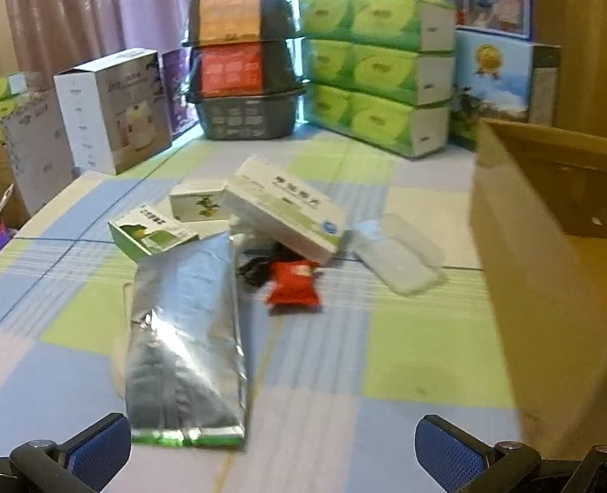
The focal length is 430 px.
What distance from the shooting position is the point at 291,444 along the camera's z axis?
262 mm

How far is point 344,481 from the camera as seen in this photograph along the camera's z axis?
237 millimetres

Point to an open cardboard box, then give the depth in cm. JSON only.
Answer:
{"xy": [583, 271], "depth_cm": 19.5}

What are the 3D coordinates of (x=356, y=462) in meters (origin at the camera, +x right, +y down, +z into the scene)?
(0.035, 0.133, 0.248)

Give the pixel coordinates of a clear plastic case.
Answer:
(400,254)

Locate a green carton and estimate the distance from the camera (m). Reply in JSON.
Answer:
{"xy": [151, 236], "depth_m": 0.442}

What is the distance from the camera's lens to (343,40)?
65.6 cm

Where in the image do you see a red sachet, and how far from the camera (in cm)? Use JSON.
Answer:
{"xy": [295, 286], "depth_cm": 37.8}

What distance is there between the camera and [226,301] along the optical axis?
12.67 inches

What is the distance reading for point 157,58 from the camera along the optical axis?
0.665 m

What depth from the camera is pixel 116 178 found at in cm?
65.5

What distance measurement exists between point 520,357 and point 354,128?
52.2cm

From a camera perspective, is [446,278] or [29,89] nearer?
[446,278]

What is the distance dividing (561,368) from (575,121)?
0.722m

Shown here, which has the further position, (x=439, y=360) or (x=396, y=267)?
(x=396, y=267)

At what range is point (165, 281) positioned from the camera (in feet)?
1.062

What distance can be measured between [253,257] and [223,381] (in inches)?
7.49

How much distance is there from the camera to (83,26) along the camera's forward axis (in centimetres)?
149.2

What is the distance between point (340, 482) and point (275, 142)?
59.6cm

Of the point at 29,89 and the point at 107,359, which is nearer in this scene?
the point at 107,359

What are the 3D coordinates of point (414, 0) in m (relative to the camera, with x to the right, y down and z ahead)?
(0.155, -0.342, 0.525)

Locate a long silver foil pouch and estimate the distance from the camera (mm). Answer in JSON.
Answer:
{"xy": [185, 336], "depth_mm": 289}
